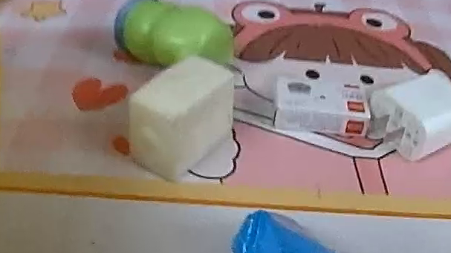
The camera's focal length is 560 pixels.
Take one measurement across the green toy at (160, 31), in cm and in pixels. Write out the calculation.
True span ≈ 7.6 cm
Edges: (115, 20), (233, 50)
Span in the image = √((233 − 115)² + (50 − 20)²) = 122 px
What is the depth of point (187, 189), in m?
0.275
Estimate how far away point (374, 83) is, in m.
0.348
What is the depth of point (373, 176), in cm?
28.6
